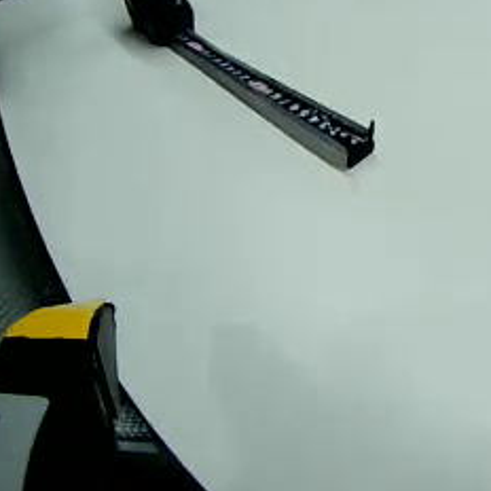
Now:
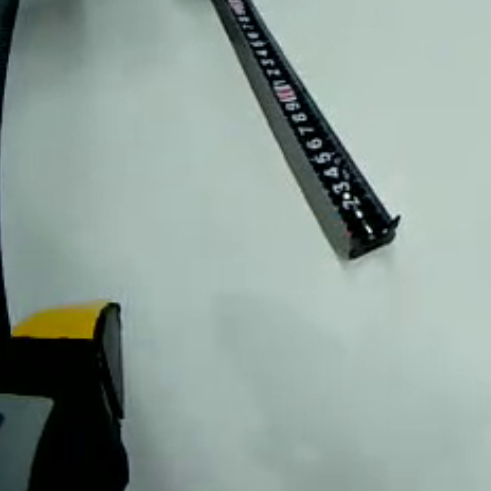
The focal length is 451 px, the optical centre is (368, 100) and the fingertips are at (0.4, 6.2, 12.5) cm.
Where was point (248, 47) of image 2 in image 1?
[217, 69]
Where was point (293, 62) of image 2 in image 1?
[258, 67]
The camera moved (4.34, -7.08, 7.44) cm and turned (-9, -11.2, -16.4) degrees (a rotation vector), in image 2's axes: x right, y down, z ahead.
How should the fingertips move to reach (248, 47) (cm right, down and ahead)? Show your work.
In image 1: (217, 69)
Lens distortion: small
Without the rotation = (217, 69) rotated by (9, 11.2, 16.4) degrees = (331, -29)
Disparity in x = 331 - 248 = 83 px
Pixels from centre = 331 - 368 = -37 px
Depth = (focal length * move right - pixels from centre * move ahead) / disparity = (451 * 4.34 - (-37) * 7.44) / 83 = (1957.34 - (-275.28)) / 83 = 2232.62 / 83 = 26.9 cm
Right of the camera ~ -7.4 cm
Down from the camera ~ -3.3 cm
Offset = (right, down, depth) - fingertips = (-7.4, -3.3, 26.9) - (0.4, 6.2, 12.5) = (-7.8, -9.5, 14.4) cm
Between the fingers? no
